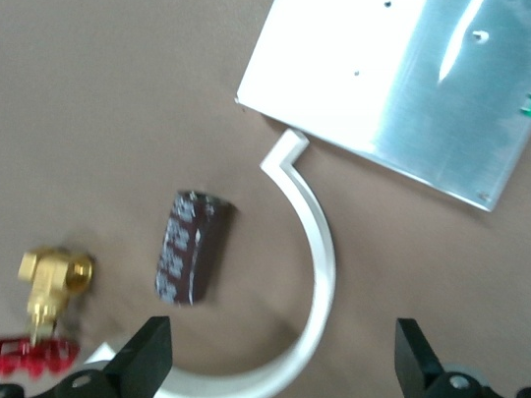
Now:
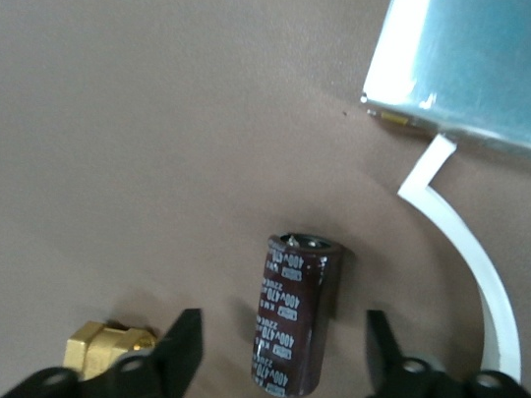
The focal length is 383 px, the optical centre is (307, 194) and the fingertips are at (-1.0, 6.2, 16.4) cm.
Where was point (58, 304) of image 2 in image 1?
[20, 231]
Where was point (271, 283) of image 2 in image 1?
[171, 221]
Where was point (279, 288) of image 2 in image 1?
[176, 225]
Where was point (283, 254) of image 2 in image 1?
[181, 201]
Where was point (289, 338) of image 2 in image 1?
[180, 260]
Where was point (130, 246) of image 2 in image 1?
[81, 191]
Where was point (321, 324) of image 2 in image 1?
[205, 254]
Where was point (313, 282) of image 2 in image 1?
[199, 223]
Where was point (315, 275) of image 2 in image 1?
[201, 218]
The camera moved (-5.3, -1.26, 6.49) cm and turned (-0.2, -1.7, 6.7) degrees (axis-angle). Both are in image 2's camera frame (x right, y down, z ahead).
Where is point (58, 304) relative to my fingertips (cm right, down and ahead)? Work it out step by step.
In image 1: (20, 231)
Lens distortion: small
Without the rotation = (20, 231) rotated by (0.2, 1.7, -6.7) degrees = (43, 261)
Disparity in y = 261 - 304 = -43 px
Pixels from centre = 261 - 194 = 67 px
Depth = (focal length × move down - pixels from centre × move ahead) / disparity = (383 × (-1.26) - 67 × 6.49) / (-43) = (-482.58 - 434.83) / (-43) = -917.41 / (-43) = 21.3 cm
Right of the camera ≈ -14.0 cm
Down from the camera ≈ 6.2 cm
From the fingertips = (right, down, depth) - fingertips = (-14.0, 6.2, 21.3) - (-1.0, 6.2, 16.4) = (-13.0, 0.0, 4.9) cm
If I closed now, would that point be between the fingertips? no
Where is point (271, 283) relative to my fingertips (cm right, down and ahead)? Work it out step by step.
In image 1: (171, 221)
Lens distortion: small
Without the rotation = (171, 221) rotated by (0.2, 1.7, -6.7) degrees = (188, 234)
Disparity in x = 188 - 271 = -83 px
Pixels from centre = 188 - 307 = -119 px
Depth = (focal length × move right - pixels from centre × move ahead) / disparity = (383 × (-5.3) - (-119) × 6.49) / (-83) = (-2029.9 - (-772.31)) / (-83) = -1257.59 / (-83) = 15.2 cm
Right of the camera = (x - centre x) × depth / focal length = (271 - 307) × 15.2 / 383 = -1.4 cm
Down from the camera = (y - centre y) × depth / focal length = (283 - 194) × 15.2 / 383 = 3.5 cm
From the fingertips = (right, down, depth) - fingertips = (-1.4, 3.5, 15.2) - (-1.0, 6.2, 16.4) = (-0.4, -2.7, -1.2) cm
If I closed now, would that point be between the fingertips? no
